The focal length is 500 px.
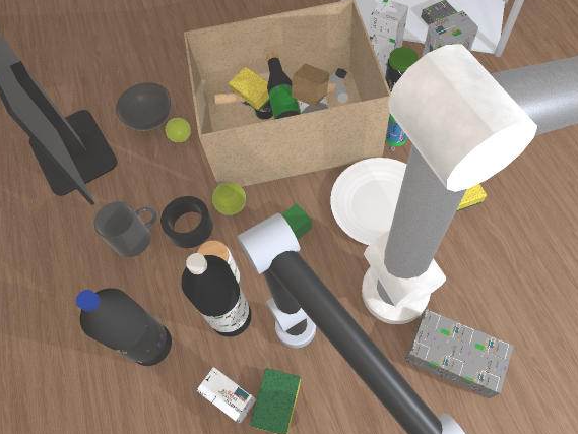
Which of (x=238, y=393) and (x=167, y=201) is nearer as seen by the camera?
(x=238, y=393)

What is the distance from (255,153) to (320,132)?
0.488 feet

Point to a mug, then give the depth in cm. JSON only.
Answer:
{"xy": [119, 223], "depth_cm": 115.1}

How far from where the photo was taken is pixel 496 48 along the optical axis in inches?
51.59

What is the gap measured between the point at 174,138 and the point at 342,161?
418 mm

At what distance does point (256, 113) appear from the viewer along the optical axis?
4.184 feet

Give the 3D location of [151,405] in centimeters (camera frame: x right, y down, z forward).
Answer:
(-26.9, 36.9, 99.2)

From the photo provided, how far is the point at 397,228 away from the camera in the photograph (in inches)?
29.12

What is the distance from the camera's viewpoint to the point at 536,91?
0.528 m

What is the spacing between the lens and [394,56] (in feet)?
3.832

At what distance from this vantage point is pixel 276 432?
0.918 metres

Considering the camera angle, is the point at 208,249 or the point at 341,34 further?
the point at 341,34

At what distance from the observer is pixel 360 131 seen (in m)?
1.097

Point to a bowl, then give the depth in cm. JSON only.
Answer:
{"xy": [144, 106], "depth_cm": 132.6}

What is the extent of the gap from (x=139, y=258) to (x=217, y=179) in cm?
25.1

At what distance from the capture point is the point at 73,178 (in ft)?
3.280

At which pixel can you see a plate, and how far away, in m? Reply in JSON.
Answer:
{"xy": [368, 197], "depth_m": 1.158}

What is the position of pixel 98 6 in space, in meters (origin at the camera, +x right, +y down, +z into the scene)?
(-0.580, -0.639, 1.523)

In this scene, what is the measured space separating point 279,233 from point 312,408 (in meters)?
0.446

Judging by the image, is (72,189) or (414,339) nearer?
(414,339)

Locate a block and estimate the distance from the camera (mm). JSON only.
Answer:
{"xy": [298, 221], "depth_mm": 1092}
